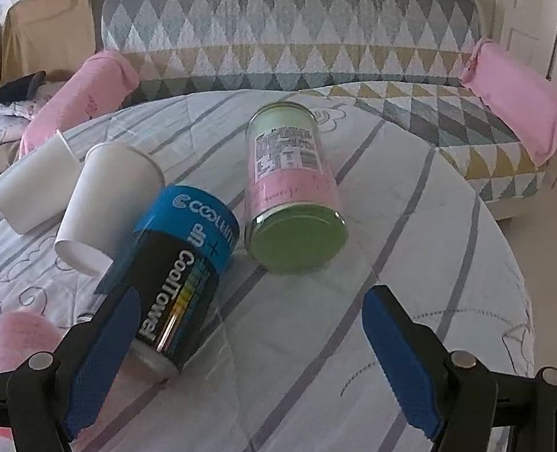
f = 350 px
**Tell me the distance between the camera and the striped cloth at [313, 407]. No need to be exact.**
177 millimetres.

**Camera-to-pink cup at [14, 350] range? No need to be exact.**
137 millimetres.

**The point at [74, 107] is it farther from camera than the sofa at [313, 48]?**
No.

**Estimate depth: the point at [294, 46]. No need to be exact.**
1175 millimetres.

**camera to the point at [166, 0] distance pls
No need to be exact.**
1063 millimetres.

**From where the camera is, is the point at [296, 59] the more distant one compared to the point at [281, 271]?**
Yes.

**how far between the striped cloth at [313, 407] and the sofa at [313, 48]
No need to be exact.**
1265 millimetres.

